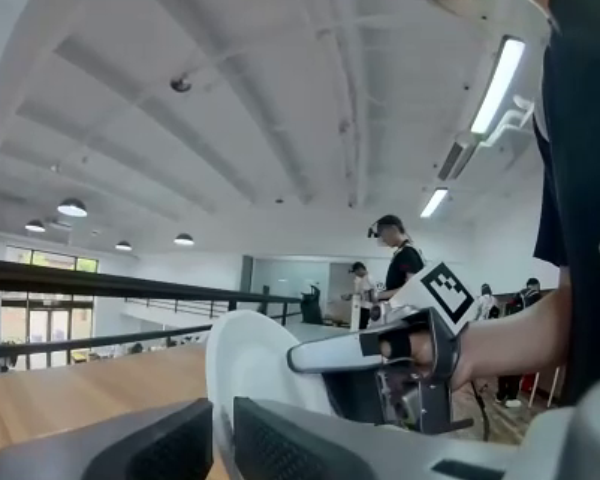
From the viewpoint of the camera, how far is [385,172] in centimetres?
457.3

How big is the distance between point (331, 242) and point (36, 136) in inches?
263.83

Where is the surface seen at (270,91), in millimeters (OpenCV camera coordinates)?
(-297, -2023, 2950)

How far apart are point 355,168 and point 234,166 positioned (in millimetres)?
2416

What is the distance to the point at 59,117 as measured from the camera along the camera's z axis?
2.267 m

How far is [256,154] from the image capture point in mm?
4370

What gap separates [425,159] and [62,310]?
992.5cm

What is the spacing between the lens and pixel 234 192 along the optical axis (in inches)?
222.30

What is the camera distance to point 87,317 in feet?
16.078

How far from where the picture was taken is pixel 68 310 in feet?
14.514

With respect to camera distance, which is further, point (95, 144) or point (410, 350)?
point (95, 144)

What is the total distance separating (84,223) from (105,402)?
7108mm

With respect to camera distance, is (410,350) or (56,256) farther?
(56,256)

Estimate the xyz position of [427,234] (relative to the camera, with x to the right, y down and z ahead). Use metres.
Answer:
(3.008, -0.214, 5.463)

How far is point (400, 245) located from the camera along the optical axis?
183.4cm

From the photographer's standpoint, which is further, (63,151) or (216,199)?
(216,199)

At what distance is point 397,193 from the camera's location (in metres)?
5.258

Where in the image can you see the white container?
[253, 364]
